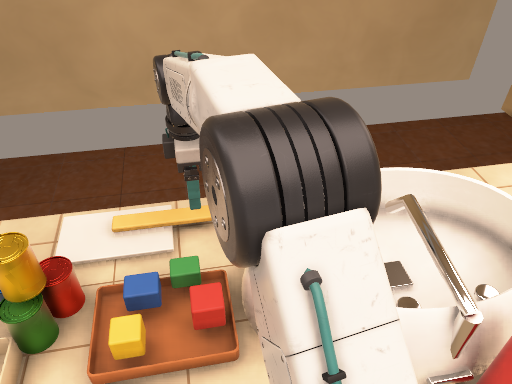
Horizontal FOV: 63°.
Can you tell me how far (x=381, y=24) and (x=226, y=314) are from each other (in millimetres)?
2914

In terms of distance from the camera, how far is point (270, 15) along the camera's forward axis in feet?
9.384

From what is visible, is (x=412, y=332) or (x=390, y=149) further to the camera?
(x=390, y=149)

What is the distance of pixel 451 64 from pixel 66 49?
2.892m

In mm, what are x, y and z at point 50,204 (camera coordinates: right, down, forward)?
(-1102, 67, 2247)

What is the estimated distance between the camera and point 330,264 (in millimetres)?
260

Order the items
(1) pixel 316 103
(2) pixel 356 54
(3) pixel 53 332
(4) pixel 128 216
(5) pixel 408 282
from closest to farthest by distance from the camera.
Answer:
(1) pixel 316 103
(3) pixel 53 332
(5) pixel 408 282
(4) pixel 128 216
(2) pixel 356 54

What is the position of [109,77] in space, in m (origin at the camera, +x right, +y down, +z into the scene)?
(-1.022, -0.799, 2.923)

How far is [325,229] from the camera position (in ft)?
0.863

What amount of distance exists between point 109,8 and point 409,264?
8.445 ft

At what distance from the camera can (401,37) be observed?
3.147 meters

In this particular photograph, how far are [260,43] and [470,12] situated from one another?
1.600 meters

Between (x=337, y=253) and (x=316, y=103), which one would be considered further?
(x=316, y=103)

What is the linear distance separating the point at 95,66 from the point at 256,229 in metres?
2.956

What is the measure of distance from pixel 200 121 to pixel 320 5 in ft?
9.225

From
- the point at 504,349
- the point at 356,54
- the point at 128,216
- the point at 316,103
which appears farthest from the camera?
the point at 356,54

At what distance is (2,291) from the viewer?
1.989 ft

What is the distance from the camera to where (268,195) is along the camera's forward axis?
0.825ft

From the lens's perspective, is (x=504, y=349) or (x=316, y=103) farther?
(x=504, y=349)

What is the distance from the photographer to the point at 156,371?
2.014ft

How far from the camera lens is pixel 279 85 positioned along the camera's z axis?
347 millimetres

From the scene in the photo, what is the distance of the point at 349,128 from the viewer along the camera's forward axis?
27.3cm

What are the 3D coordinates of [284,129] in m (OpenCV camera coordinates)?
(0.018, -0.040, 0.268)
